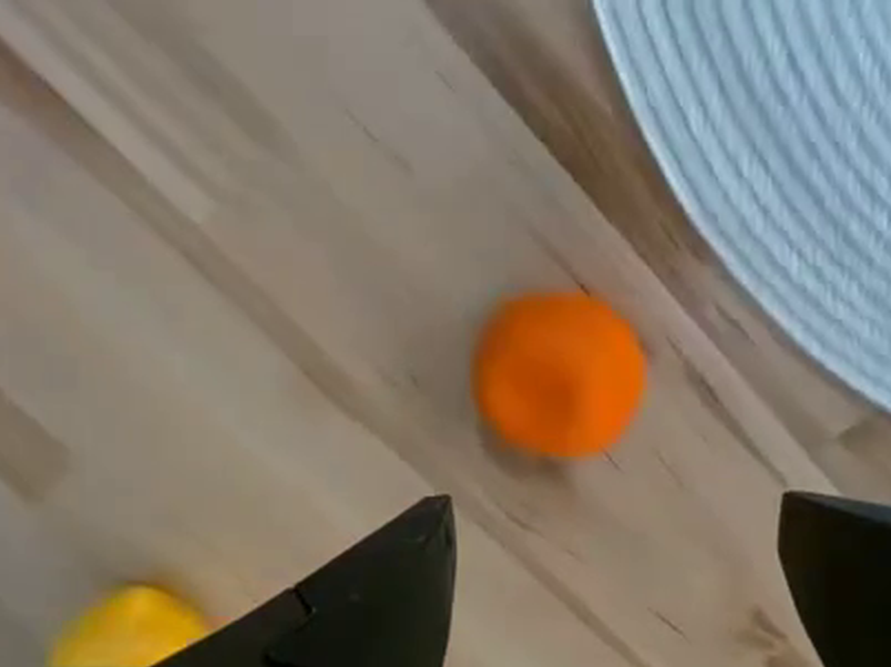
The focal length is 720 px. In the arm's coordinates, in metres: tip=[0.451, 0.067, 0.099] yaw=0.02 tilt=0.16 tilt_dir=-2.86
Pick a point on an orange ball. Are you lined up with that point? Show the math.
Orange ball: at (559, 375)
Going straight down, the gripper lands at: (646, 354)
Gap right in the image ≈ -0.021 m
Gap up in the image ≈ -0.005 m
Image right, in the arm's axes = (cos(yaw), sin(yaw)) = (cos(0.02), sin(0.02)) = (1.000, 0.020)
Image up, in the arm's axes = (-sin(yaw), cos(yaw)) = (-0.020, 1.000)
Move = gap right × image right + gap up × image up = -0.021 × (1.000, 0.020) + (-0.005) × (-0.020, 1.000) = (-0.021, -0.005) m
Target = tip + move = (0.451, 0.067) + (-0.021, -0.005) = (0.430, 0.062) m
Distance to move = √((-0.021)² + (-0.005)²) = 0.022 m
Lined up (within 0.02 m)? 0.022 ≥ 0.02, so no
